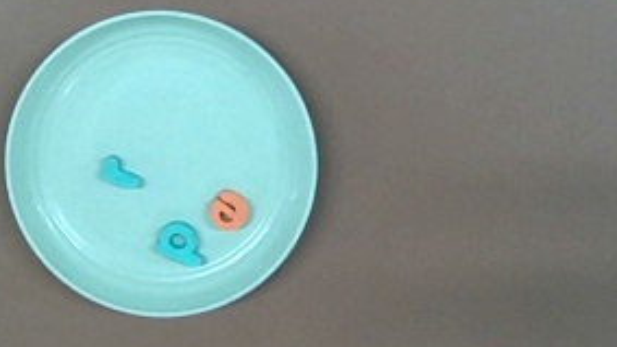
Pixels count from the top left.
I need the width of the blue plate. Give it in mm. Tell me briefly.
In reality, the blue plate is 200 mm wide.
